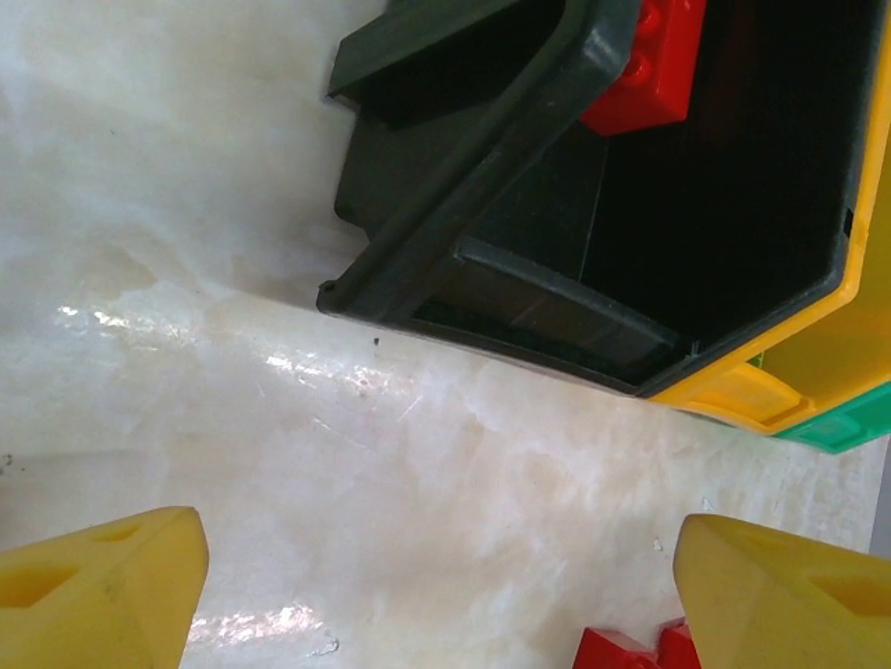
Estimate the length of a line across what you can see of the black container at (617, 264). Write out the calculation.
Real size ~ 13.4 cm
Edge pixels: (337, 197), (854, 197)
Size in pixels = 854 - 337 = 517 px
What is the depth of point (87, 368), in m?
0.105
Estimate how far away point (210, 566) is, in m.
0.124
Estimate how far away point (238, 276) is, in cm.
12.2
